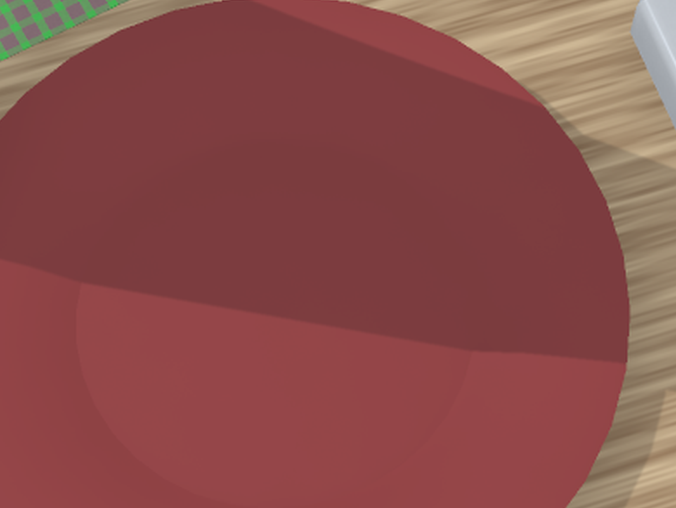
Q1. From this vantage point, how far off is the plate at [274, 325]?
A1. 0.580 m.

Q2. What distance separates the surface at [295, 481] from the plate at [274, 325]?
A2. 0.050 m.

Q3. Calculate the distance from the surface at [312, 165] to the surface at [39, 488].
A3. 0.135 m.

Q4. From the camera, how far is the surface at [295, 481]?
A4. 0.560 m.

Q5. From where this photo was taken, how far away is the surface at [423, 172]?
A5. 0.599 m.

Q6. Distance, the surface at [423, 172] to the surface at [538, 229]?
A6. 0.042 m.

